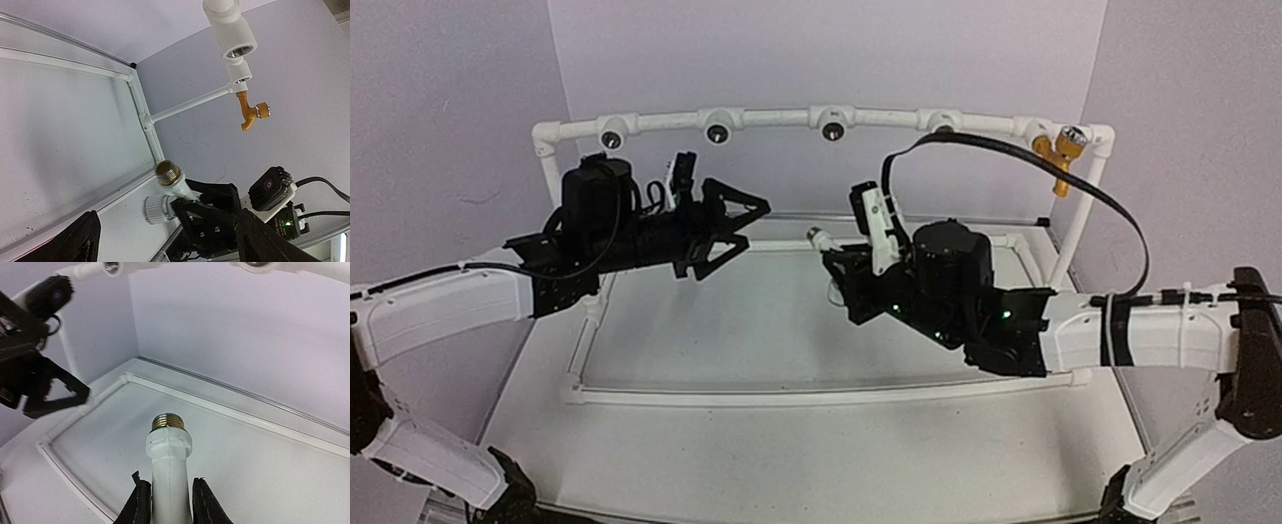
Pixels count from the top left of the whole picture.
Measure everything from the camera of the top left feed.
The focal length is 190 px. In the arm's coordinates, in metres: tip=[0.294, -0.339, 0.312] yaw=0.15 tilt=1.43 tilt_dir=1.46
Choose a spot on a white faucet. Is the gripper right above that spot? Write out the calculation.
White faucet: pixel (170, 182)
Going straight down, the gripper lands at: (7, 225)
Offset right in the image ≈ 0.047 m
Offset up in the image ≈ 0.059 m
Image right, in the arm's axes = (cos(yaw), sin(yaw)) = (cos(0.15), sin(0.15)) = (0.989, 0.149)
Image up, in the arm's axes = (-sin(yaw), cos(yaw)) = (-0.149, 0.989)
Move = offset right × image right + offset up × image up = 0.047 × (0.989, 0.149) + 0.059 × (-0.149, 0.989) = (0.038, 0.065) m
Target = tip + move = (0.294, -0.339) + (0.038, 0.065) = (0.332, -0.274) m
Length of the move = √(0.038² + 0.065²) = 0.075 m
Lined up (within 0.02 m)? 0.075 ≥ 0.02, so no
